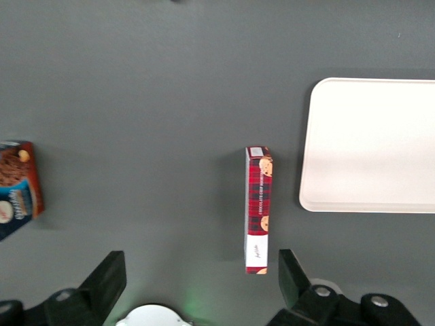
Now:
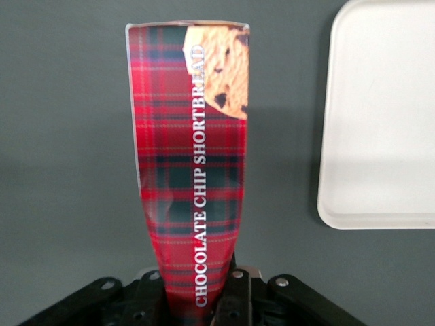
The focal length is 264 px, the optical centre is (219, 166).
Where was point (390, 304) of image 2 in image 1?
[342, 259]
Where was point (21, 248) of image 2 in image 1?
[113, 220]
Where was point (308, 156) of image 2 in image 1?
[295, 168]
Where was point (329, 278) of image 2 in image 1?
[306, 242]
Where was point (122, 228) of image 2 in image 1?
[179, 208]
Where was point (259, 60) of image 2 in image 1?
[269, 113]
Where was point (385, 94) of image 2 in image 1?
[339, 135]
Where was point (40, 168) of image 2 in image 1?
[132, 170]
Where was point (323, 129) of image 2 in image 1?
[304, 153]
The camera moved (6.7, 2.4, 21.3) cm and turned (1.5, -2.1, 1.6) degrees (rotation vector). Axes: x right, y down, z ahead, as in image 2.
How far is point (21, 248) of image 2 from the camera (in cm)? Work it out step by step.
In image 1: (113, 220)
Lens distortion: small
Corrected for the turn = (113, 220) rotated by (-1.5, 2.1, -1.6) degrees = (125, 229)
Shift in x = 125 - 21 = 104 px
Pixels from centre = 125 - 219 = -94 px
Depth = (focal length × move right - pixels from centre × move ahead) / shift = (264 × 6.7 - (-94) × 21.3) / 104 = (1768.8 - (-2002.2)) / 104 = 3771 / 104 = 36.3 cm
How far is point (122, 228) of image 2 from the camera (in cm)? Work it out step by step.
In image 1: (179, 208)
Lens distortion: small
Corrected for the turn = (179, 208) rotated by (-1.5, 2.1, -1.6) degrees = (190, 216)
Shift in x = 190 - 122 = 68 px
Pixels from centre = 190 - 219 = -29 px
Depth = (focal length × move right - pixels from centre × move ahead) / shift = (264 × 6.7 - (-29) × 21.3) / 68 = (1768.8 - (-617.7)) / 68 = 2386.5 / 68 = 35.1 cm
